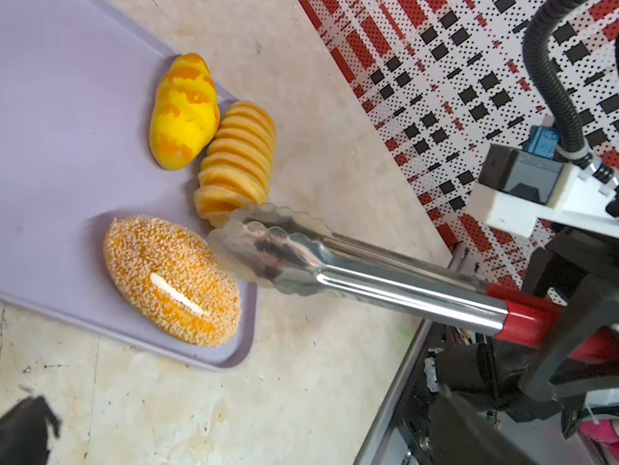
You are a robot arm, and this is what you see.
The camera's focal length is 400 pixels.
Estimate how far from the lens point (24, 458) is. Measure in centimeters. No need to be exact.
8
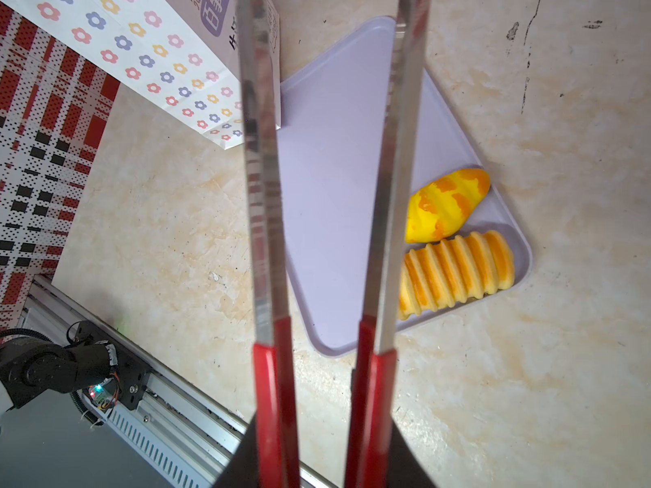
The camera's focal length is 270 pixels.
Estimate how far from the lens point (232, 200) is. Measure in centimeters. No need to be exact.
44
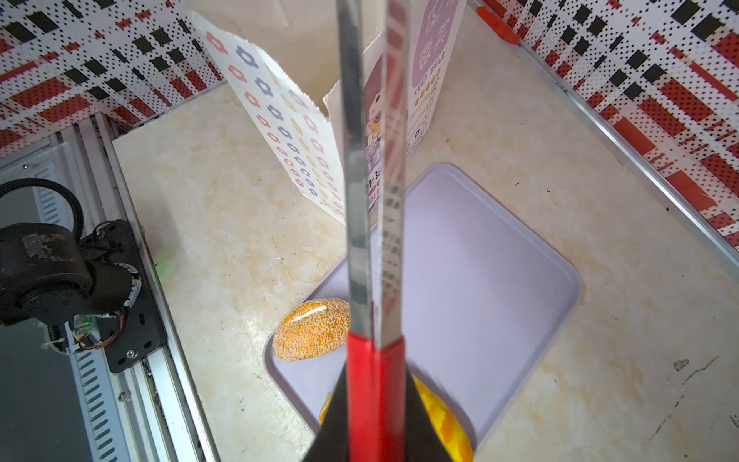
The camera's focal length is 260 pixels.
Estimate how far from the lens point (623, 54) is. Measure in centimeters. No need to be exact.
41
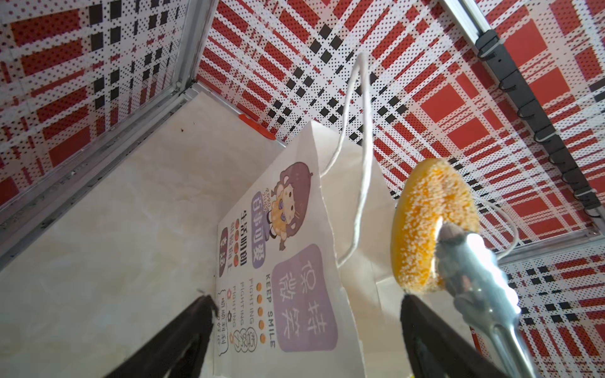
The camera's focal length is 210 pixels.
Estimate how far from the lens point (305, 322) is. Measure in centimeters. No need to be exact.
17
